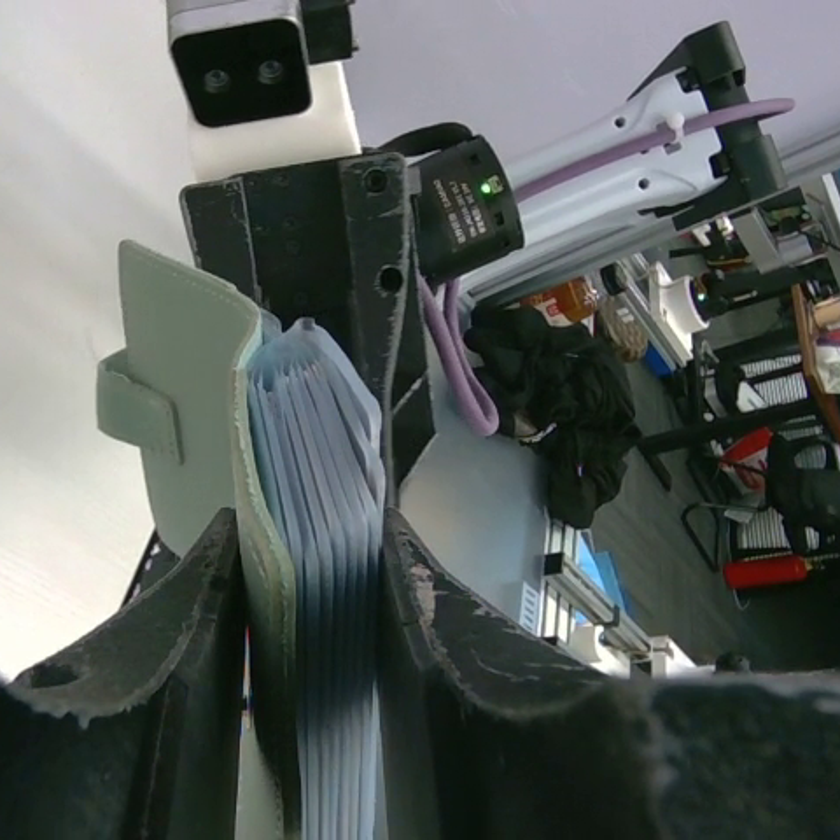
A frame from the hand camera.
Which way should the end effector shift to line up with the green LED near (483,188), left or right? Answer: Right
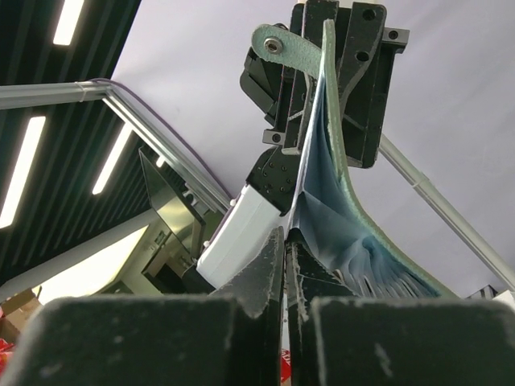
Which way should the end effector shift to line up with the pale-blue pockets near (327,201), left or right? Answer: Right
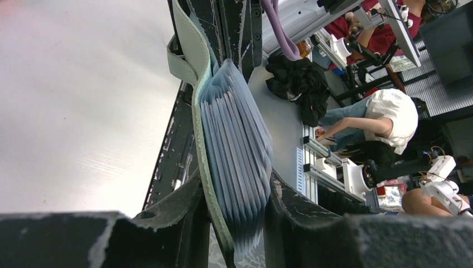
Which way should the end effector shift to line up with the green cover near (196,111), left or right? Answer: Left
